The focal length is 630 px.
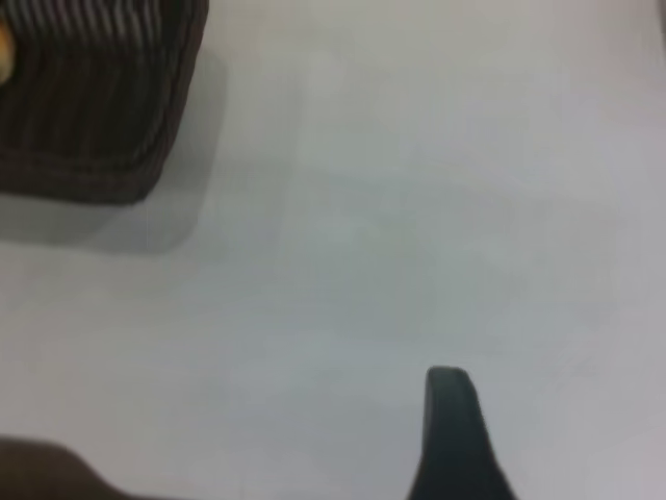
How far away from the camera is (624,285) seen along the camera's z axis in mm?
482

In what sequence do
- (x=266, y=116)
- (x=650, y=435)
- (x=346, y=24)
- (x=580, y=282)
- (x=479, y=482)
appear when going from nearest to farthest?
(x=479, y=482), (x=650, y=435), (x=580, y=282), (x=266, y=116), (x=346, y=24)

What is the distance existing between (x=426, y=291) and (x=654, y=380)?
0.558 ft

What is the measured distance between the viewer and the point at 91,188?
39.8 centimetres

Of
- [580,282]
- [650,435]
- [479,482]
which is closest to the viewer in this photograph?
[479,482]

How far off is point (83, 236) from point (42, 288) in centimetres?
4.7

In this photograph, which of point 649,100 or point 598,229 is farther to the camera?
point 649,100

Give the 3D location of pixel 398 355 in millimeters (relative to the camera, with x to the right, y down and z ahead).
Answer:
(50, 71, 444)

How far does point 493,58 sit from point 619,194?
0.537 feet

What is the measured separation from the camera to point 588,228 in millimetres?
502

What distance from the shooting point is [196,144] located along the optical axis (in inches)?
20.07

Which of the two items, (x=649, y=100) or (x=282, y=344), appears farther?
(x=649, y=100)

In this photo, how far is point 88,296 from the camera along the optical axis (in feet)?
1.467

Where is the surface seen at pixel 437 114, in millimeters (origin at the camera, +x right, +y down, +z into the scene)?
(94, -120, 541)

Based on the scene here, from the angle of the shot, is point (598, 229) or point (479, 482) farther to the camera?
point (598, 229)

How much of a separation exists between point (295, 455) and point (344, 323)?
97mm

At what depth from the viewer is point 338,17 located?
0.581 m

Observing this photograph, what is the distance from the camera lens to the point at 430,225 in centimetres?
49.3

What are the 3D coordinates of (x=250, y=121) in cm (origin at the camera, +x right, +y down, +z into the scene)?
(-6.4, -11.1, 52.3)

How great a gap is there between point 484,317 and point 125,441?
260 mm

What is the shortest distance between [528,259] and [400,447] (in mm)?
176

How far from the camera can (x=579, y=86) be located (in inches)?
22.27

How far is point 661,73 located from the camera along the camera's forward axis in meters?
0.580
